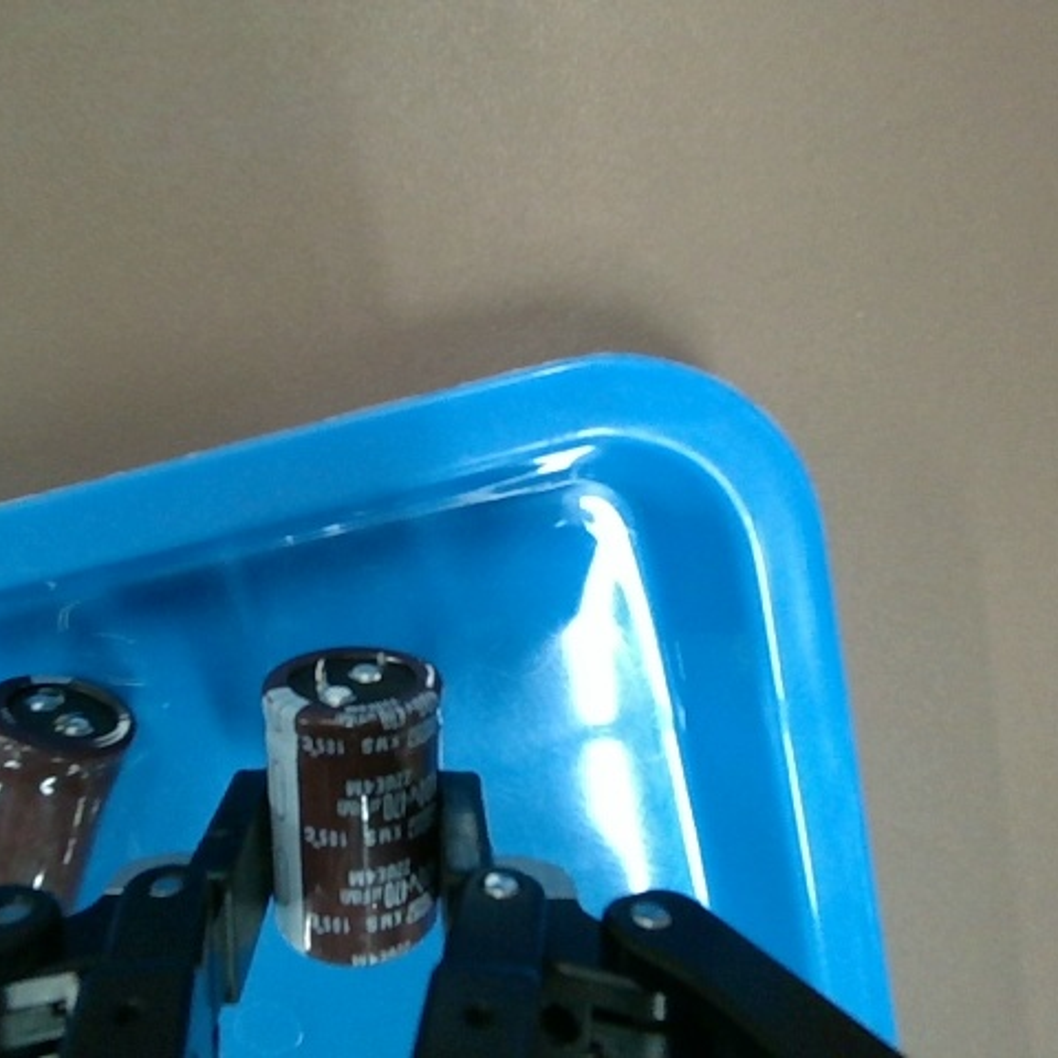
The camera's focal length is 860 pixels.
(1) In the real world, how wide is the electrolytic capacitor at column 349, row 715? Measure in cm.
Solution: approx. 2.7 cm
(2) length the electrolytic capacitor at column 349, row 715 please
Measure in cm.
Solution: approx. 5.1 cm
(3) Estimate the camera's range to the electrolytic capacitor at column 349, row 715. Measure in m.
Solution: approx. 0.131 m
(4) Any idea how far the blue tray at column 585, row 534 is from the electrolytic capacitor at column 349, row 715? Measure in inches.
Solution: approx. 2.4 in
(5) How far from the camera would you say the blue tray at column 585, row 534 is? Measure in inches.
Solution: approx. 6.5 in
